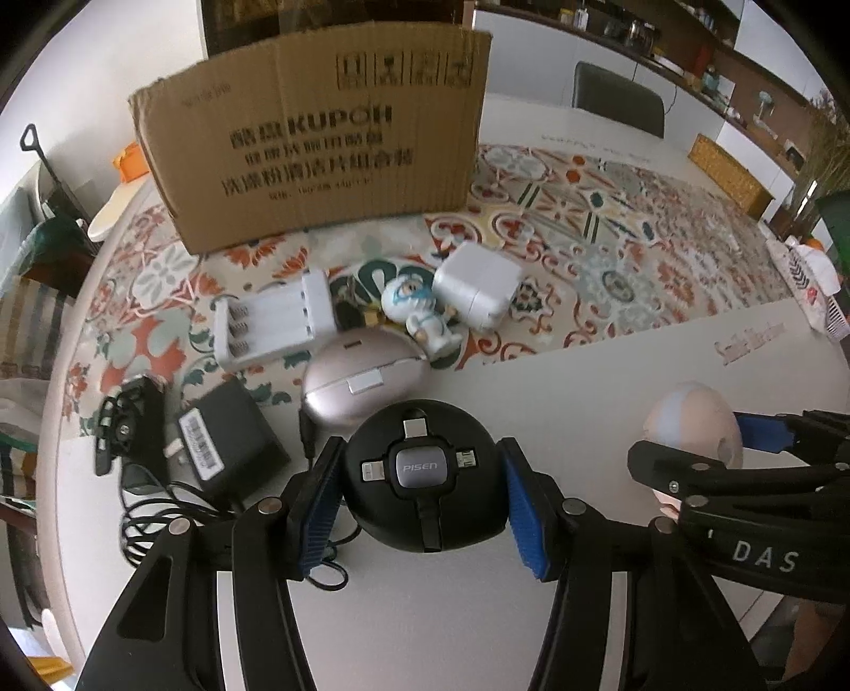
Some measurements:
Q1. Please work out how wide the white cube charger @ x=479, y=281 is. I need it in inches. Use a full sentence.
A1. The span of the white cube charger @ x=479, y=281 from edge to edge is 1.7 in.

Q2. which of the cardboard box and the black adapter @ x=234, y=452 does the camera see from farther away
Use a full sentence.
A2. In this photo, of the cardboard box and the black adapter @ x=234, y=452, the more distant one is the cardboard box.

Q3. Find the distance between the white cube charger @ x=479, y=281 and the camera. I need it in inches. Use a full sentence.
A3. The distance from the camera to the white cube charger @ x=479, y=281 is 6.8 in.

